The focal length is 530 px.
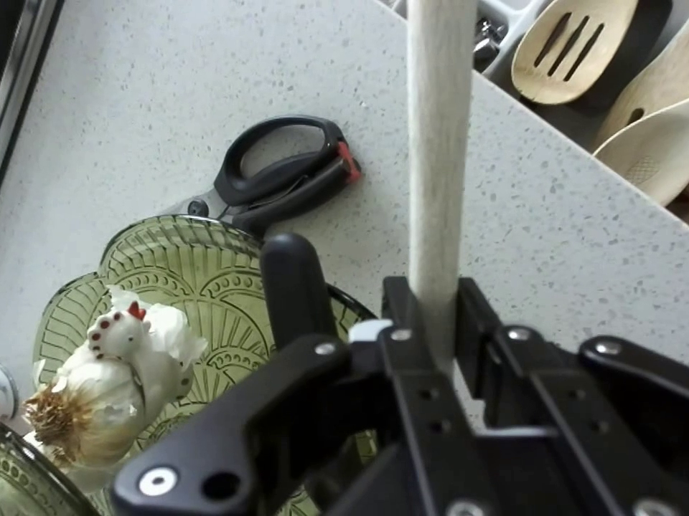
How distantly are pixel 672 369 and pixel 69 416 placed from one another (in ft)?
0.780

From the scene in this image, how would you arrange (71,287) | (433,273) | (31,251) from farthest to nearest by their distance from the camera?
(31,251) → (71,287) → (433,273)

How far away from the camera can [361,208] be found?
13.91 inches

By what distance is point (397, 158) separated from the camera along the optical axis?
336 millimetres

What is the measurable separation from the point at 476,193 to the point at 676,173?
13.2 cm

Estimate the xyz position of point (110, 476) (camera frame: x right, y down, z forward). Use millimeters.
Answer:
(-114, 107, 252)

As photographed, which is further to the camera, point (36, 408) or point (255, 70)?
point (255, 70)

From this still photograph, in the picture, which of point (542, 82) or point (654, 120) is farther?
point (542, 82)

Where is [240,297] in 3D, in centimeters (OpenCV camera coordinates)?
(-5.5, 2.1, 27.5)

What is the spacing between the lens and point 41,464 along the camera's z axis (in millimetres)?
179

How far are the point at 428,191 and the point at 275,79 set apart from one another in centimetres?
25.7

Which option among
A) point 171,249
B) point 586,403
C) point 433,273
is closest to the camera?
point 586,403

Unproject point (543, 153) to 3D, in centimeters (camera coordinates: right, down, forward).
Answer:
(11.1, -5.9, 29.9)

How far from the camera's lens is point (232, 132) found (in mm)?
386

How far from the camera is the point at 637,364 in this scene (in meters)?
0.116

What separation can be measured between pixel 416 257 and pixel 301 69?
244 millimetres

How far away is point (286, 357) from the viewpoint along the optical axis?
0.384 feet

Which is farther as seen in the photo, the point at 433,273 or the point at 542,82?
the point at 542,82

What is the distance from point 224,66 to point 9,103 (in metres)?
0.242

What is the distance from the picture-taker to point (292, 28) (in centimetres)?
35.0

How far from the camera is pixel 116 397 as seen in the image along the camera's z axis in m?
0.241

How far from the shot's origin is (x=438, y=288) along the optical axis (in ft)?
0.499

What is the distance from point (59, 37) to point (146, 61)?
10.4cm
